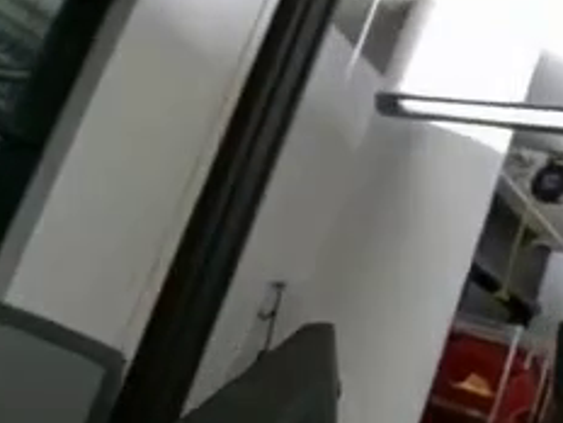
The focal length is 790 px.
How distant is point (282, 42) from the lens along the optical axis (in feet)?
1.793

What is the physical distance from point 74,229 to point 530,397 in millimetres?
2491

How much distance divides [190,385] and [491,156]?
3099 mm

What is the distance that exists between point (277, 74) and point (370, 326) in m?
2.909

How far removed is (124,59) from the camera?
327.5 centimetres

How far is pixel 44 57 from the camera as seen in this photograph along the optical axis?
3.346 m

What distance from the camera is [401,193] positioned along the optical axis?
3.513 m

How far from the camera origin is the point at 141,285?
339.4 cm

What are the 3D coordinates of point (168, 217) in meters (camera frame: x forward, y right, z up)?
(3.456, -0.475, -0.026)

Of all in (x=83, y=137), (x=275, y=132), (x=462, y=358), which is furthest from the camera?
(x=462, y=358)

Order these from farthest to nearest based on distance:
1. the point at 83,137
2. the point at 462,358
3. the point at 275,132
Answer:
the point at 462,358 → the point at 83,137 → the point at 275,132

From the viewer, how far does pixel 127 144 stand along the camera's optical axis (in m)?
3.309

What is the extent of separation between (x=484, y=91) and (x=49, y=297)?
200.1 centimetres

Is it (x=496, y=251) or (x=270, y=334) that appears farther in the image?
(x=496, y=251)

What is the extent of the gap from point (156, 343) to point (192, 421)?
17.08 inches

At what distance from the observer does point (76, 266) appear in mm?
3187

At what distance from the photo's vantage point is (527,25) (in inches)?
135.33

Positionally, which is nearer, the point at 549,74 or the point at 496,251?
the point at 549,74

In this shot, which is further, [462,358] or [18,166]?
[462,358]

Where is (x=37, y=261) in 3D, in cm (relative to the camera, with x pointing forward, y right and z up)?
(308.0, -91.2, -18.8)

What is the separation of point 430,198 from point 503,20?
2.879ft

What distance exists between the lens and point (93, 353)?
1.419m

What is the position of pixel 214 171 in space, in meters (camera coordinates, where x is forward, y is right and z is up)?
(0.535, -0.043, 0.027)
